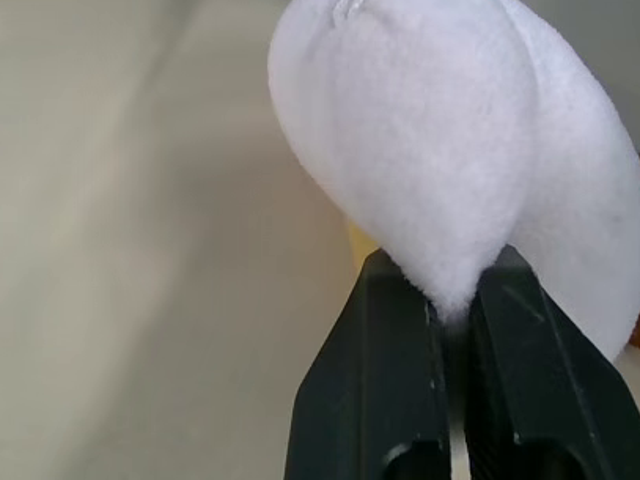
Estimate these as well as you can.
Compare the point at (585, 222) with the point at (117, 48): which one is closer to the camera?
Closer: the point at (585, 222)
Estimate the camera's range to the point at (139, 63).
Roughly 5.5 inches.
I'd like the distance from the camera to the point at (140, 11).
Approximately 5.7 inches.
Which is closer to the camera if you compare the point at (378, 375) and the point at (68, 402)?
The point at (378, 375) sits closer.
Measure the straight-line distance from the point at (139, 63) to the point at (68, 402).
approx 2.9 inches
